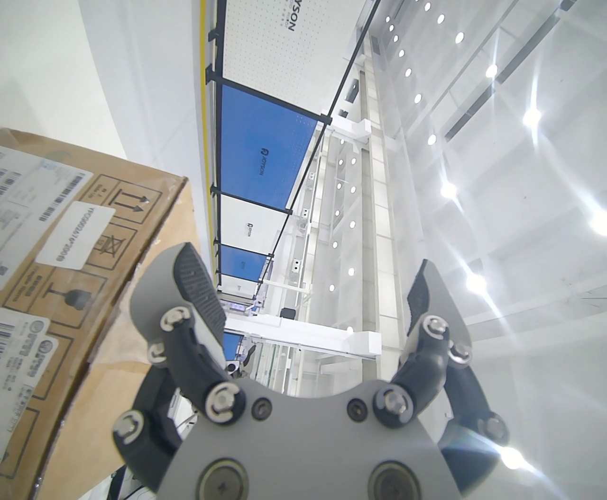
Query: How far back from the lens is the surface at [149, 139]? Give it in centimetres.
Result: It's about 143.7 cm away.
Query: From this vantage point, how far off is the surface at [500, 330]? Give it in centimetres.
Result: Looks like 344.9 cm.
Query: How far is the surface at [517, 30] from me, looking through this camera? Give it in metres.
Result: Its depth is about 3.389 m.
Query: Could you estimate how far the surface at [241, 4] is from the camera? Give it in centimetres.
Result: Roughly 151.0 cm from the viewpoint.
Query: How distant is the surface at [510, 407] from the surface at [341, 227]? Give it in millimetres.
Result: I get 5589 mm.
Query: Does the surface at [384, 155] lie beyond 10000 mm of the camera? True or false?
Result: false
